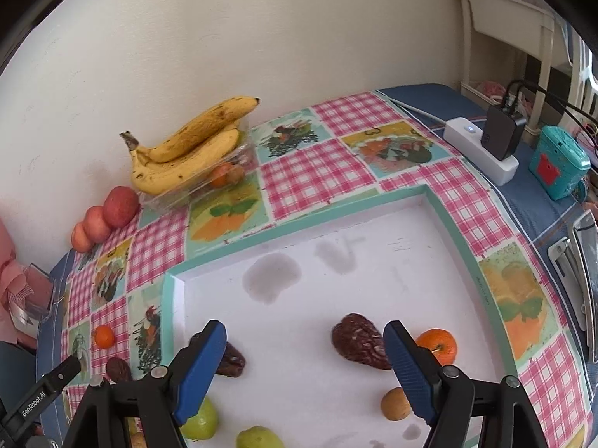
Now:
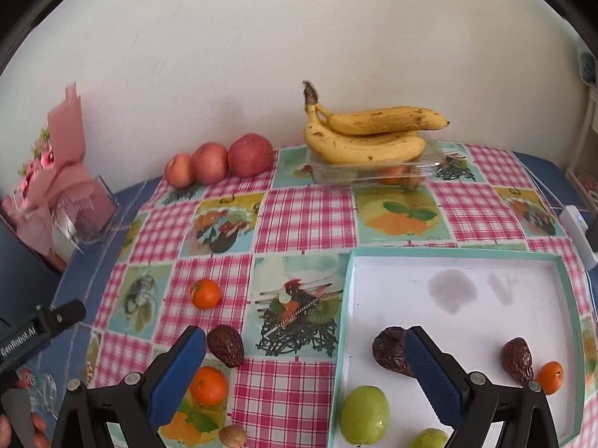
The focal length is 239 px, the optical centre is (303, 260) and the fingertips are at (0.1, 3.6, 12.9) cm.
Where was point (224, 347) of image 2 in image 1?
[114, 373]
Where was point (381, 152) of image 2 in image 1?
[188, 167]
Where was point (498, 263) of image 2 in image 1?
[329, 227]
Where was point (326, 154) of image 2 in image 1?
[149, 191]
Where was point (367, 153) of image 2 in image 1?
[177, 174]
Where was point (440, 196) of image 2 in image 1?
[267, 177]
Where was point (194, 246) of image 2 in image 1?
[97, 300]
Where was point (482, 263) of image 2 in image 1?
[306, 235]
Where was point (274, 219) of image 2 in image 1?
[136, 259]
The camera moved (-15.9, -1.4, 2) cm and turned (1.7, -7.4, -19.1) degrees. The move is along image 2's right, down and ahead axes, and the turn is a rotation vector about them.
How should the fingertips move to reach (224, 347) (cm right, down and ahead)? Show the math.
Same point in image 1: (114, 373)
Lens distortion: too large to triangulate
Depth by eye ≈ 19.8 cm
Right of the camera ≈ -7.1 cm
Down from the camera ≈ 7.9 cm
From the fingertips = (right, down, depth) - fingertips = (-7.1, 7.9, 19.8) - (0.1, 3.6, 12.9) = (-7.2, 4.3, 6.9) cm
Between the fingers? no
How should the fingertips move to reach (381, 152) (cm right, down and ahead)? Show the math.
Same point in image 1: (188, 167)
Lens distortion: too large to triangulate
Depth by eye ≈ 25.7 cm
Right of the camera ≈ 9.5 cm
Down from the camera ≈ -13.1 cm
From the fingertips = (right, down, depth) - fingertips = (9.5, -13.1, 25.7) - (0.1, 3.6, 12.9) = (9.4, -16.7, 12.8) cm
Between the fingers? no
